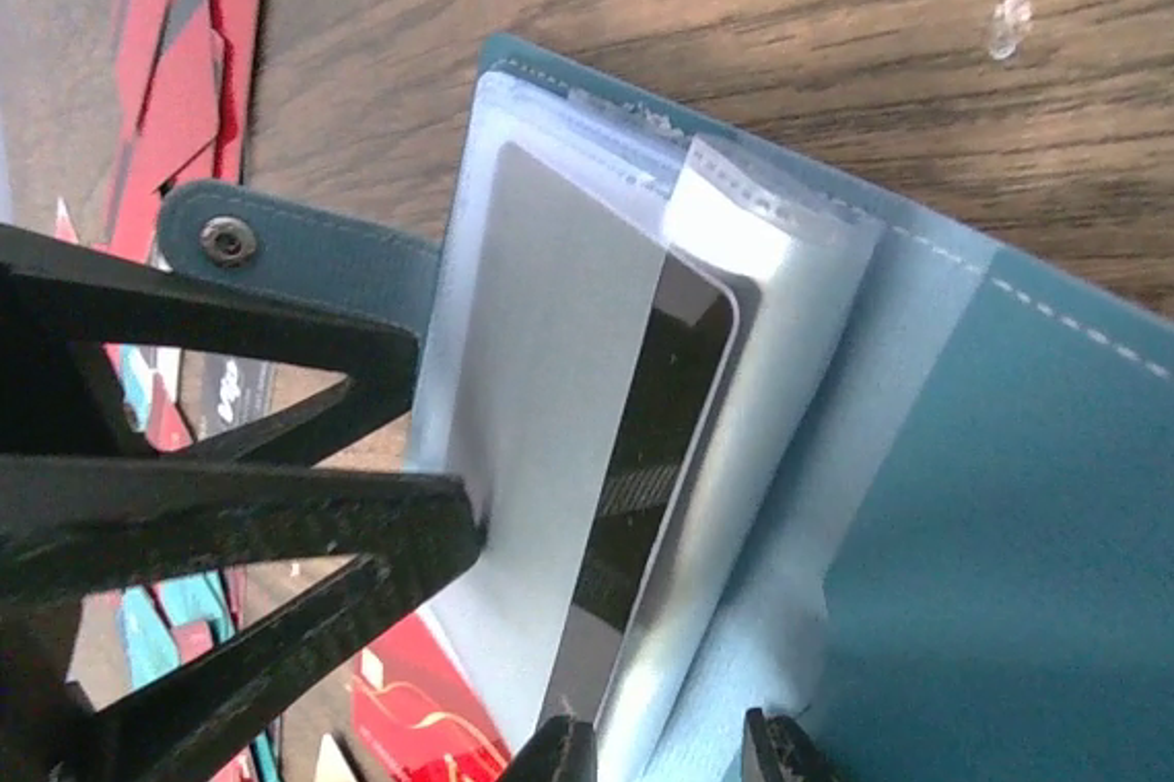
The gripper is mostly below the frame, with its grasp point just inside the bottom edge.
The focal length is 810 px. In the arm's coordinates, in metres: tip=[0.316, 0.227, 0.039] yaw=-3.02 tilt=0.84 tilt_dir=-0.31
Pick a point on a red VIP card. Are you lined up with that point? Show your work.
Red VIP card: pixel (419, 715)
Going straight down, the gripper lands at: (767, 717)
Gap right in the picture ≈ -0.109 m
Gap up in the picture ≈ -0.036 m
Picture right, in the arm's axes = (cos(yaw), sin(yaw)) = (cos(-3.02), sin(-3.02)) = (-0.993, -0.121)
Picture up, in the arm's axes = (-sin(yaw), cos(yaw)) = (0.121, -0.993)
Move = gap right * picture right + gap up * picture up = -0.109 * (-0.993, -0.121) + (-0.036) * (0.121, -0.993) = (0.104, 0.049) m
Target = tip + move = (0.316, 0.227) + (0.104, 0.049) = (0.420, 0.276) m
Distance to move = sqrt(0.104^2 + 0.049^2) = 0.115 m
Lined up (within 0.02 m)? 0.115 >= 0.02, so no
